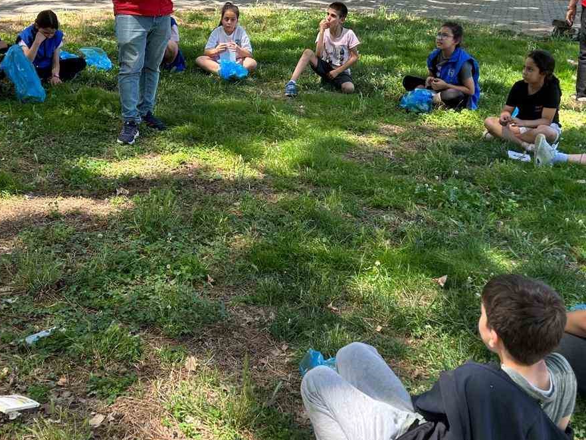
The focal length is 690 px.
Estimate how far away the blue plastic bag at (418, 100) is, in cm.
682.4
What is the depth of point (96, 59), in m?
7.605
